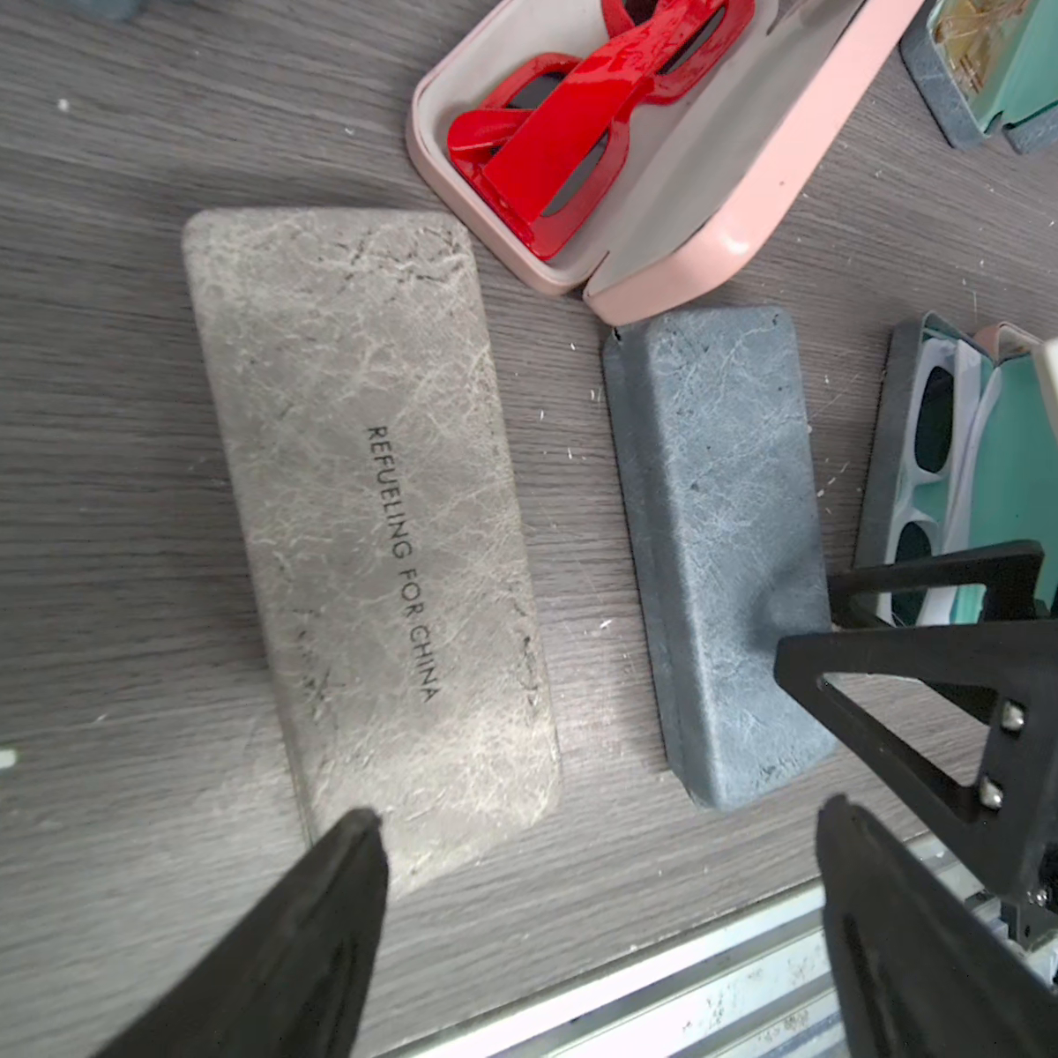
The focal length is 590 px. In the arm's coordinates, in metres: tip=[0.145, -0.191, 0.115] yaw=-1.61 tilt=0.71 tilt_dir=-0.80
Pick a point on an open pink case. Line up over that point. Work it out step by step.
Open pink case: pixel (647, 157)
Where the gripper would land: (464, 729)
Error right in the image ≈ 0.071 m
Error up in the image ≈ 0.168 m
Image right, in the arm's axes = (cos(yaw), sin(yaw)) = (cos(-1.61), sin(-1.61)) = (-0.039, -0.999)
Image up, in the arm's axes = (-sin(yaw), cos(yaw)) = (0.999, -0.039)
Move = error right × image right + error up × image up = 0.071 × (-0.039, -0.999) + 0.168 × (0.999, -0.039) = (0.165, -0.077) m
Target = tip + move = (0.145, -0.191) + (0.165, -0.077) = (0.310, -0.268) m
Length of the move = √(0.165² + (-0.077)²) = 0.182 m
Lined up to begin with (within 0.02 m)? 0.182 ≥ 0.02, so no
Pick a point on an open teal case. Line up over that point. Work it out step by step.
Open teal case: pixel (1013, 477)
Where the gripper would land: (464, 729)
Error right in the image ≈ 0.270 m
Error up in the image ≈ 0.070 m
Image right, in the arm's axes = (cos(yaw), sin(yaw)) = (cos(-1.61), sin(-1.61)) = (-0.039, -0.999)
Image up, in the arm's axes = (-sin(yaw), cos(yaw)) = (0.999, -0.039)
Move = error right × image right + error up × image up = 0.270 × (-0.039, -0.999) + 0.070 × (0.999, -0.039) = (0.059, -0.272) m
Target = tip + move = (0.145, -0.191) + (0.059, -0.272) = (0.204, -0.463) m
Length of the move = √(0.059² + (-0.272)²) = 0.278 m
Lined up to begin with (within 0.02 m)? 0.278 ≥ 0.02, so no
